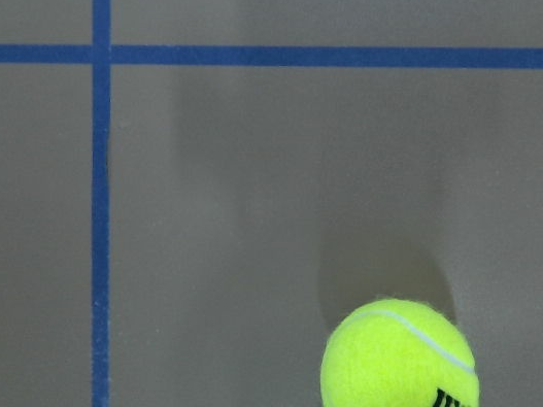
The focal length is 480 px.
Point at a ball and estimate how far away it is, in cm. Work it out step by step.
Location: (395, 354)
Edge pixels: (325, 352), (471, 352)
Apparent size = 471 - 325 = 146 px
Actual size ≈ 5.8 cm
Distance = focal length × actual size / apparent size = 480 × 5.8 / 146 = 19.1 cm
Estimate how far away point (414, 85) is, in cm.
22.3
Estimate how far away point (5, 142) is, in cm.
23.8
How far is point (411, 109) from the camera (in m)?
0.224
